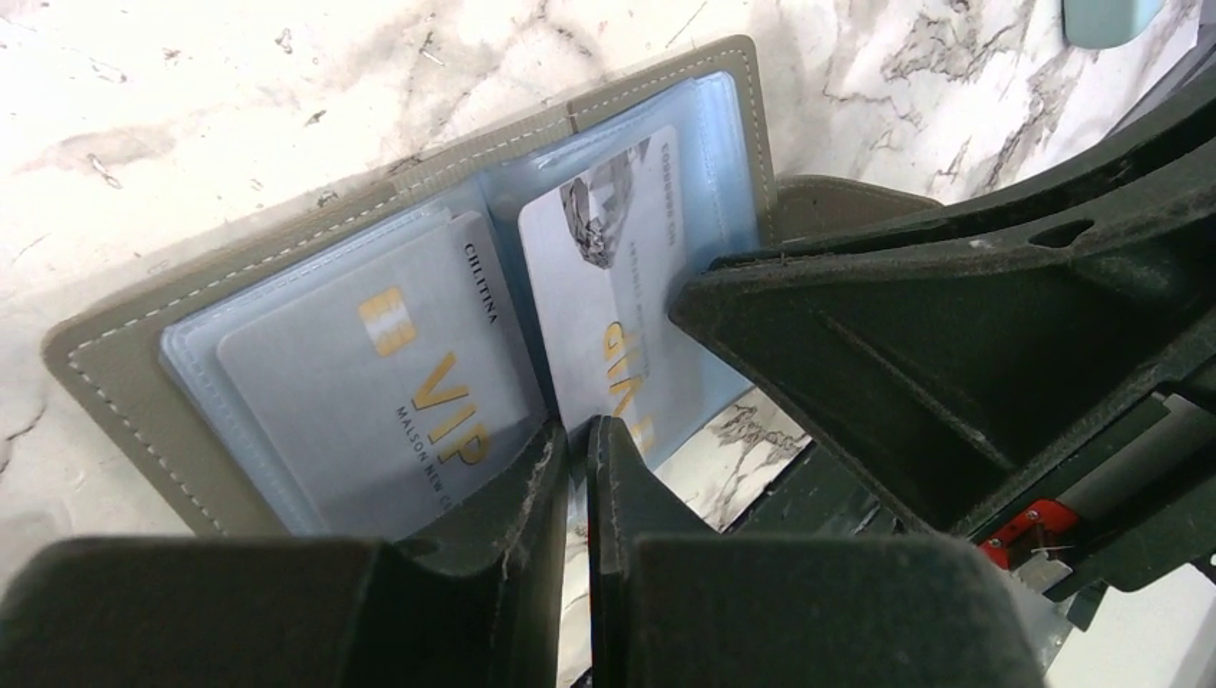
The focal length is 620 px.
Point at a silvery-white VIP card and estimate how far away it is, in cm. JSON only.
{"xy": [377, 371], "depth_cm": 11.8}
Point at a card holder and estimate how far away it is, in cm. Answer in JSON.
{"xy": [136, 361], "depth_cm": 9.9}
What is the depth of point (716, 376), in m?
0.18
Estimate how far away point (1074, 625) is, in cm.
63.2
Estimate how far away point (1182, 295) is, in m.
0.10
